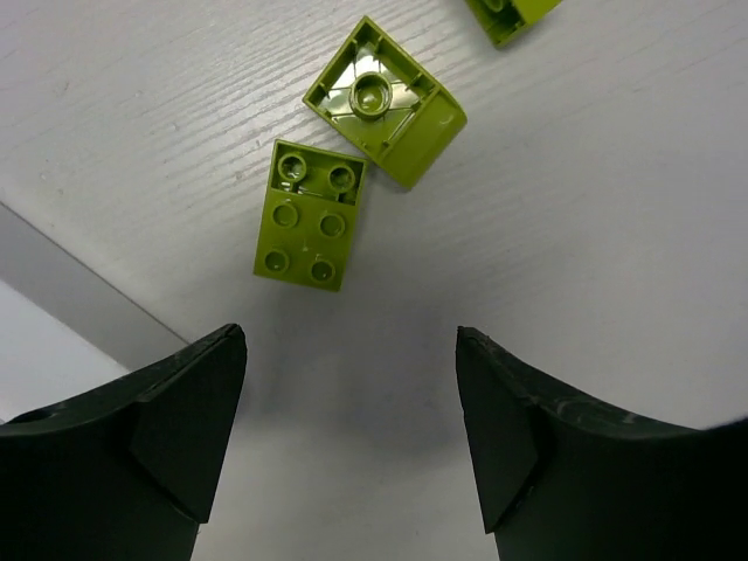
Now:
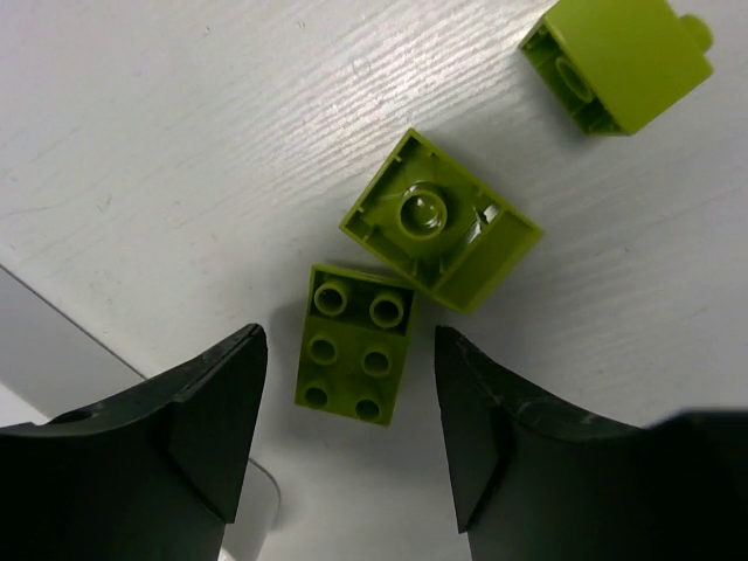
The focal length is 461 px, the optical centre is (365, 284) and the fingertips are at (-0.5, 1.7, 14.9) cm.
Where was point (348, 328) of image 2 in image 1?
[306, 197]
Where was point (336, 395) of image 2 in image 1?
[293, 259]
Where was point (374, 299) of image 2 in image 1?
[331, 167]
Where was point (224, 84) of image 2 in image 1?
out of view
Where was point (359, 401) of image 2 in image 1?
[314, 263]
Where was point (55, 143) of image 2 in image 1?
[10, 23]
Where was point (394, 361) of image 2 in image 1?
[346, 225]
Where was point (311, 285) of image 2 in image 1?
[274, 157]
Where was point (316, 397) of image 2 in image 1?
[275, 262]
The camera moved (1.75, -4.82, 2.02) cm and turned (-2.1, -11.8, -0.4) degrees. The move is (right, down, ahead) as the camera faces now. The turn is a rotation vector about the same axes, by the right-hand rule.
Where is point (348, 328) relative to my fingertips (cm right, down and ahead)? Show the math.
In image 1: (306, 197)
Lens distortion: small
Corrected for the turn = (306, 197) rotated by (2.1, 11.8, 0.4) degrees = (402, 180)
Shift in y = 180 - 328 = -148 px
Pixels from centre = 180 - 284 = -104 px
Depth = (focal length * move down - pixels from centre * move ahead) / shift = (461 * (-4.82) - (-104) * 2.02) / (-148) = (-2222.02 - (-210.08)) / (-148) = -2011.94 / (-148) = 13.6 cm
Right of the camera = (x - centre x) * depth / focal length = (348 - 365) * 13.6 / 461 = -0.5 cm
Down from the camera = (y - centre y) * depth / focal length = (328 - 284) * 13.6 / 461 = 1.3 cm
From the fingertips = (right, down, depth) - fingertips = (-0.5, 1.3, 13.6) - (-0.5, 1.7, 14.9) = (0.0, -0.4, -1.3) cm
Between the fingers? maybe
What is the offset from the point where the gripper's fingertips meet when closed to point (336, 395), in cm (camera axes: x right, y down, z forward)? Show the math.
In image 1: (293, 259)
Lens distortion: small
Corrected for the turn = (293, 259) rotated by (2.1, 11.8, 0.4) degrees = (389, 242)
Shift in y = 242 - 395 = -153 px
Pixels from centre = 242 - 284 = -42 px
Depth = (focal length * move down - pixels from centre * move ahead) / shift = (461 * (-4.82) - (-42) * 2.02) / (-153) = (-2222.02 - (-84.84)) / (-153) = -2137.18 / (-153) = 14.0 cm
Right of the camera = (x - centre x) * depth / focal length = (336 - 365) * 14.0 / 461 = -0.9 cm
Down from the camera = (y - centre y) * depth / focal length = (395 - 284) * 14.0 / 461 = 3.4 cm
From the fingertips = (right, down, depth) - fingertips = (-0.9, 3.4, 14.0) - (-0.5, 1.7, 14.9) = (-0.4, 1.7, -0.9) cm
Between the fingers? yes
